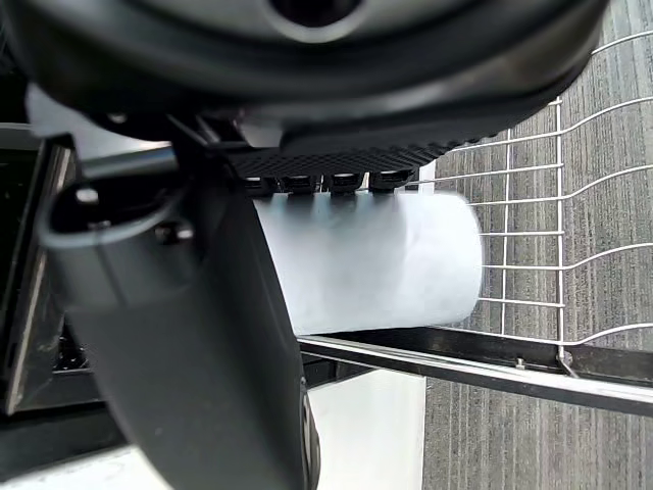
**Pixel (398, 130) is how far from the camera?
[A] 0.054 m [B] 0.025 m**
[A]

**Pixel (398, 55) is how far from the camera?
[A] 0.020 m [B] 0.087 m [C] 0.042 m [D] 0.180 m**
[C]

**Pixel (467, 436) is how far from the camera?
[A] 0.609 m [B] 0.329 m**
[A]

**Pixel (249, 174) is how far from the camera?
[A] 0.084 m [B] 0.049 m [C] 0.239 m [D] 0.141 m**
[A]

